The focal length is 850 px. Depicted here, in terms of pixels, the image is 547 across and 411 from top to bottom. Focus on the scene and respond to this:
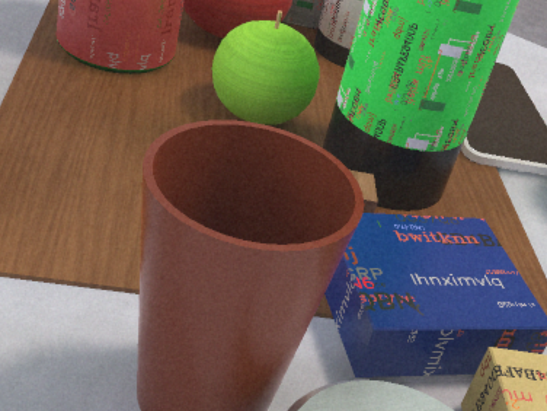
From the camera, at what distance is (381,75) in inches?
16.97

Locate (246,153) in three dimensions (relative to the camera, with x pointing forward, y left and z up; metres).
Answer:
(0.312, 0.010, 0.019)

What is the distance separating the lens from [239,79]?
47.8 cm

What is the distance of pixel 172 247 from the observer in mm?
262

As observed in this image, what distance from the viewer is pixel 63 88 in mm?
498

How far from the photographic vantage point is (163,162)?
0.290 m

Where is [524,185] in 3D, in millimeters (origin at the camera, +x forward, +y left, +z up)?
(529, -158, 12)

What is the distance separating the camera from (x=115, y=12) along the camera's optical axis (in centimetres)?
49.9

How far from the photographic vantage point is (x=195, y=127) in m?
0.298

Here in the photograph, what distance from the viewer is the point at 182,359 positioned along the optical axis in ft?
0.944

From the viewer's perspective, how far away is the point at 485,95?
1.972 feet
